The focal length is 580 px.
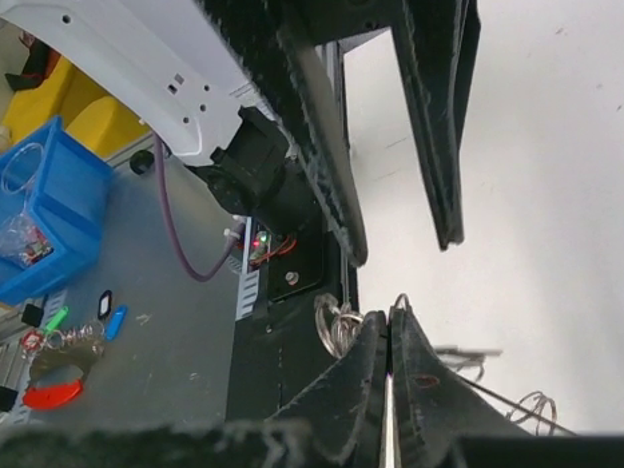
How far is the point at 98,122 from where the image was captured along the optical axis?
2474 mm

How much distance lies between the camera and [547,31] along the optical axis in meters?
0.573

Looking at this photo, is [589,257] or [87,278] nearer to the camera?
[589,257]

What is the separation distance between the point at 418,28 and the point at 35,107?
3152 mm

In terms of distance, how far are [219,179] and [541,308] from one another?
1.100 feet

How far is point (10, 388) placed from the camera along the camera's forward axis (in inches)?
32.24

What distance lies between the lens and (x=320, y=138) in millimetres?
156

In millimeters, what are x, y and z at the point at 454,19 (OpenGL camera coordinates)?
(35, 52, -138)

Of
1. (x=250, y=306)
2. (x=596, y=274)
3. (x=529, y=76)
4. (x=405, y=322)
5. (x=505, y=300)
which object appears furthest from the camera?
(x=250, y=306)

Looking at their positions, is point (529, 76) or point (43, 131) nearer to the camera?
point (529, 76)

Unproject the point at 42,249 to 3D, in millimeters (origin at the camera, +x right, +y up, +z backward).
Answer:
(-391, -24, -912)

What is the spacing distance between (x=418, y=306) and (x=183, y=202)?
1.429 feet

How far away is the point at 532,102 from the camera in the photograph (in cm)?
53.5

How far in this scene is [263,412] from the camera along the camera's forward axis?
534 mm

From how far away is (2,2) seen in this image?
1.433ft

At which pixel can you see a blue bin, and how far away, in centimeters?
(43, 209), 83.1 centimeters

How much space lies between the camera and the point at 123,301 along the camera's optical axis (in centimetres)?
77.8

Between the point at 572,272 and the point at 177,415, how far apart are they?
41.2 cm
